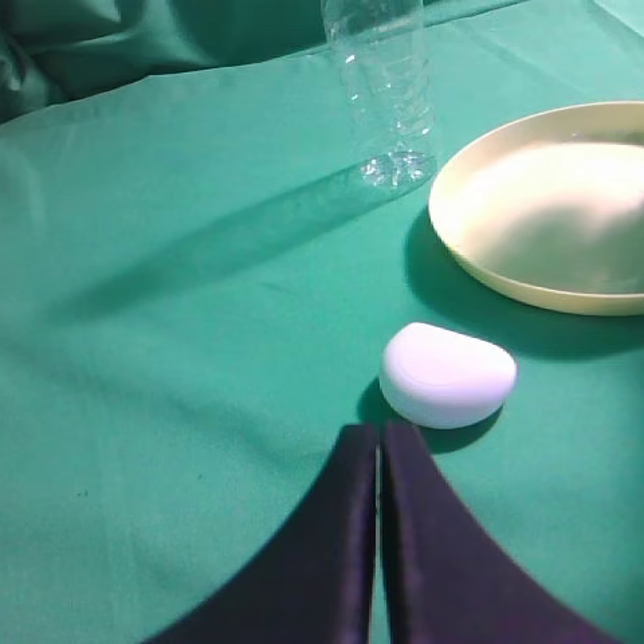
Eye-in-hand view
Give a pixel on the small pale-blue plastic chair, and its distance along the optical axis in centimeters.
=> Not in view
